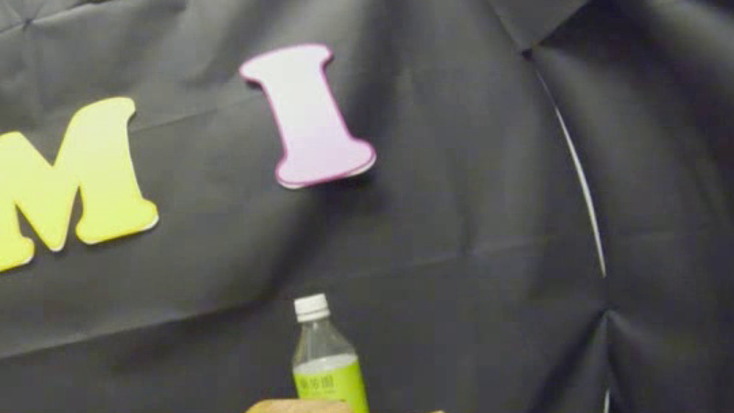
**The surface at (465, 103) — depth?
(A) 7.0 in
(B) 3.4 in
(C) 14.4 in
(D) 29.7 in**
D

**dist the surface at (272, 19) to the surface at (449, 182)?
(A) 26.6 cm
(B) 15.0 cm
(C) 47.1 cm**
C

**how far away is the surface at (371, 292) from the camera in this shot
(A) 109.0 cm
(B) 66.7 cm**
B

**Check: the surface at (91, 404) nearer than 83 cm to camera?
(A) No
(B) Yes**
B

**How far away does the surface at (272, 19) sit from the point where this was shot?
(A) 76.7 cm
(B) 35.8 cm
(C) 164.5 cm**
A

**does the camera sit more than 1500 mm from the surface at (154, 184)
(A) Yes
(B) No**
B

